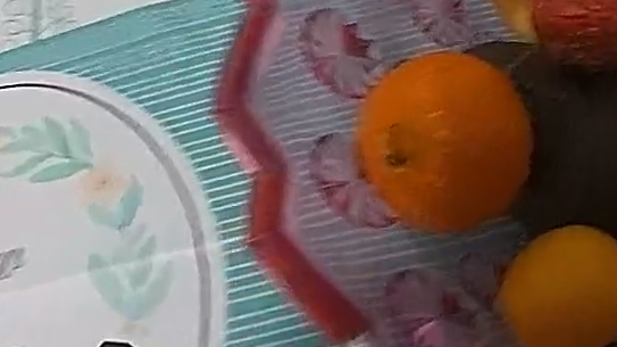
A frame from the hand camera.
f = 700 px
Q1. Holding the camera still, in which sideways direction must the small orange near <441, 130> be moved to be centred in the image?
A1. left

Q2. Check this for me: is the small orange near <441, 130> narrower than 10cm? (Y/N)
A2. Y

